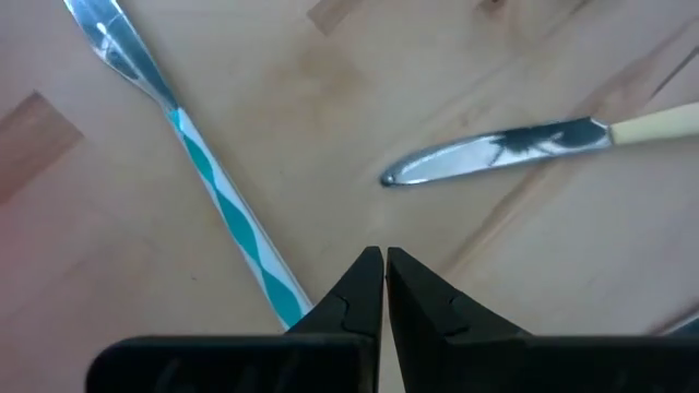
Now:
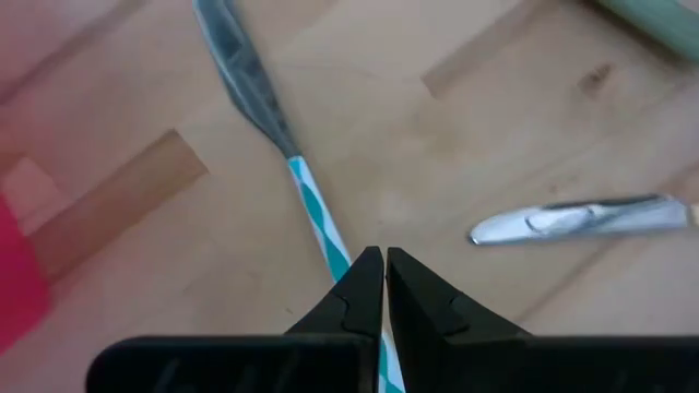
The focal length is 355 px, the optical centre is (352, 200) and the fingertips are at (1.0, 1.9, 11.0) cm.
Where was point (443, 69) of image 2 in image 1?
[330, 2]
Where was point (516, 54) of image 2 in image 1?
out of view
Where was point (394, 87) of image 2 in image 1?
[278, 26]
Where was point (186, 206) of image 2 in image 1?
[62, 177]
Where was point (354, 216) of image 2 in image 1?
[250, 168]
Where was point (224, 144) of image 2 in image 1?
[97, 104]
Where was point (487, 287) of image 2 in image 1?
[406, 234]
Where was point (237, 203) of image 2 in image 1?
[120, 166]
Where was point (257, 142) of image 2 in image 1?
[133, 97]
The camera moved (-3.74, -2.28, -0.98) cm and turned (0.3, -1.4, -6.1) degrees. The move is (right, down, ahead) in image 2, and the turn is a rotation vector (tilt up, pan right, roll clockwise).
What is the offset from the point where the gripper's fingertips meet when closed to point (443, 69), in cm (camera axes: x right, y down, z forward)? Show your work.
Same point in image 1: (330, 2)
Lens distortion: small
Corrected for the turn = (330, 2) rotated by (-0.3, 1.4, 6.1) degrees = (360, 4)
Disparity in x = 360 - 443 = -83 px
Pixels from centre = 360 - 352 = 8 px
Depth = (focal length × move right - pixels from centre × move ahead) / disparity = (355 × (-3.74) - 8 × (-0.98)) / (-83) = (-1327.7 - (-7.84)) / (-83) = -1319.86 / (-83) = 15.9 cm
Right of the camera = (x - centre x) × depth / focal length = (443 - 352) × 15.9 / 355 = 4.1 cm
Down from the camera = (y - centre y) × depth / focal length = (69 - 200) × 15.9 / 355 = -5.9 cm
Offset = (right, down, depth) - fingertips = (4.1, -5.9, 15.9) - (1.0, 1.9, 11.0) = (3.1, -7.8, 4.9) cm
Between the fingers? no
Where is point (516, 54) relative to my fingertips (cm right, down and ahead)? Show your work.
Same point in image 1: out of view, so can't triangulate
Depth by eye ≈ 15.5 cm
Right of the camera = (x - centre x) × depth / focal length = (516 - 352) × 15.5 / 355 = 7.2 cm
Down from the camera = (y - centre y) × depth / focal length = (54 - 200) × 15.5 / 355 = -6.4 cm
Offset = (right, down, depth) - fingertips = (7.2, -6.4, 15.5) - (1.0, 1.9, 11.0) = (6.2, -8.3, 4.5) cm
Between the fingers? no
